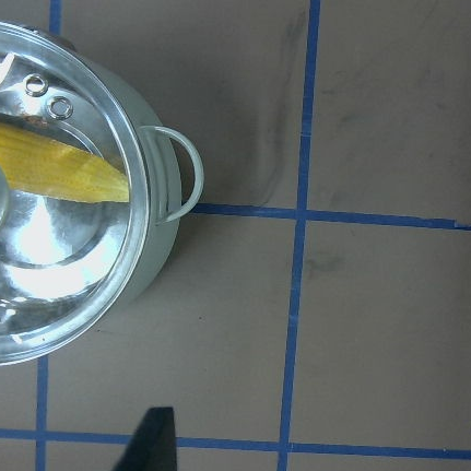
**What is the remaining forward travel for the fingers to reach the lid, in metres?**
~0.268 meters

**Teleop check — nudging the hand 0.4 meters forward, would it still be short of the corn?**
nope

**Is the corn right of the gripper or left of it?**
left

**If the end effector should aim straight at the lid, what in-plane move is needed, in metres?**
left by 0.219 meters, then up by 0.033 meters

